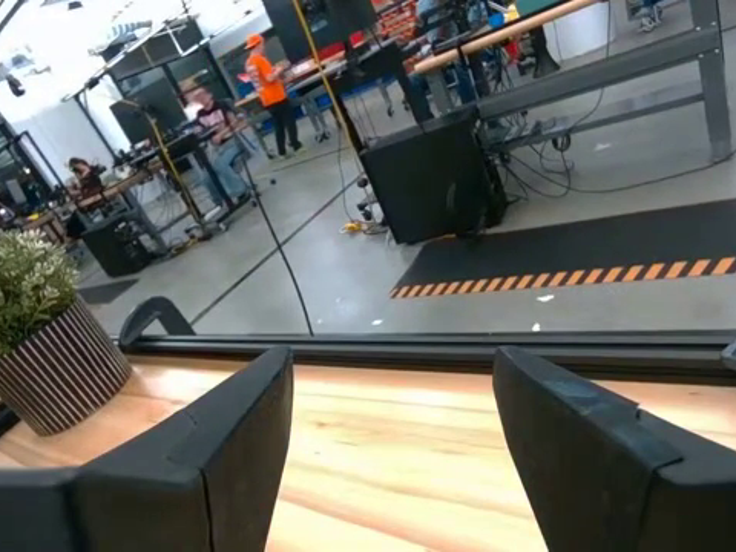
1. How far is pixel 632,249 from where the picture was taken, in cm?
Pixel 632,249 sits about 194.5 centimeters away.
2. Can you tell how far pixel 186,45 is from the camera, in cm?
I'd say 418.3 centimeters.
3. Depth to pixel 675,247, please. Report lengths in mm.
1840 millimeters from the camera.
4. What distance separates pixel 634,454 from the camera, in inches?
Its depth is about 2.5 inches.
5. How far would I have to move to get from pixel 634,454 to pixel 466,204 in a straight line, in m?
About 2.576 meters, straight-line.
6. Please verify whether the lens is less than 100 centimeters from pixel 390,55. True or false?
False
